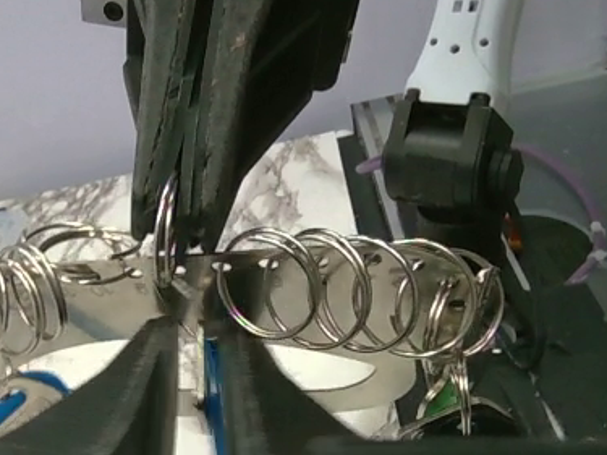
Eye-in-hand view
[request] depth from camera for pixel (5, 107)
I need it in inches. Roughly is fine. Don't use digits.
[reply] twenty-nine inches
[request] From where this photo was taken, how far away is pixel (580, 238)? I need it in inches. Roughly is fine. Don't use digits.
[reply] twenty-one inches
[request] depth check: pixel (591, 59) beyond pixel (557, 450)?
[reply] yes
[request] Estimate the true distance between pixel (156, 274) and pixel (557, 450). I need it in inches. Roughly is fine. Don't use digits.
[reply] four inches
